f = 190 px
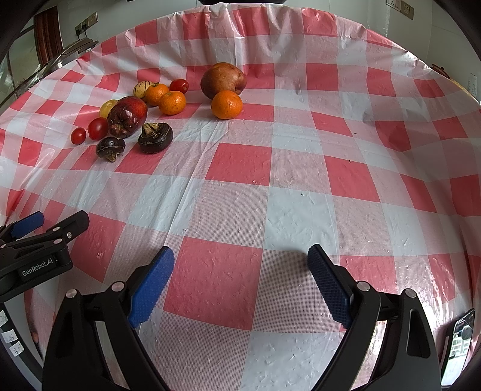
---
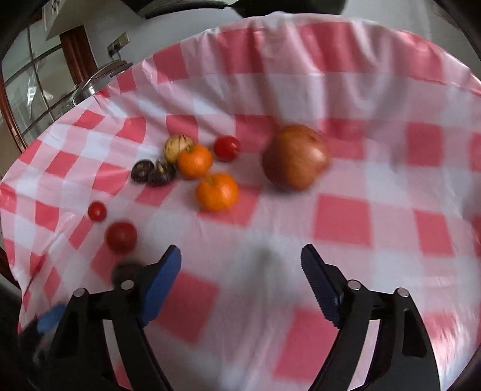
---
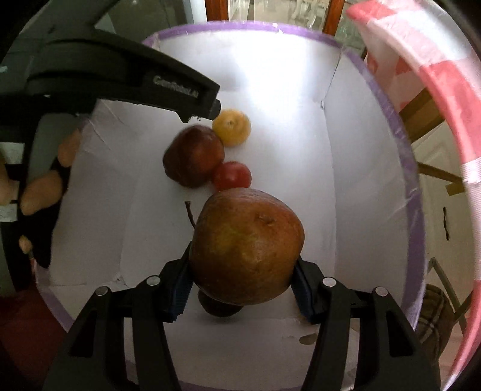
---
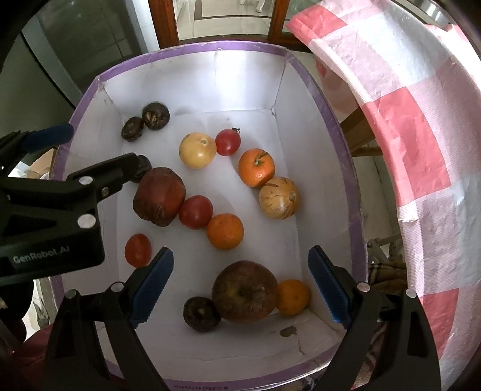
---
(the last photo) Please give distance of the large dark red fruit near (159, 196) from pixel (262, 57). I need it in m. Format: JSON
{"result_m": 0.199}
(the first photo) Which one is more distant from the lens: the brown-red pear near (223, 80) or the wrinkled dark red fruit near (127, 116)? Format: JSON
{"result": "brown-red pear"}
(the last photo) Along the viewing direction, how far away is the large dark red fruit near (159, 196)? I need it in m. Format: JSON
{"result_m": 0.177}
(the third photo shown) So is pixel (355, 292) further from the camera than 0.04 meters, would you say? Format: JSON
{"result": true}
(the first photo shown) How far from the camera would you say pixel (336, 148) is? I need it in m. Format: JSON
{"result_m": 0.190}
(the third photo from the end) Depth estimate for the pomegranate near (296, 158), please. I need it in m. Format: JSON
{"result_m": 0.143}
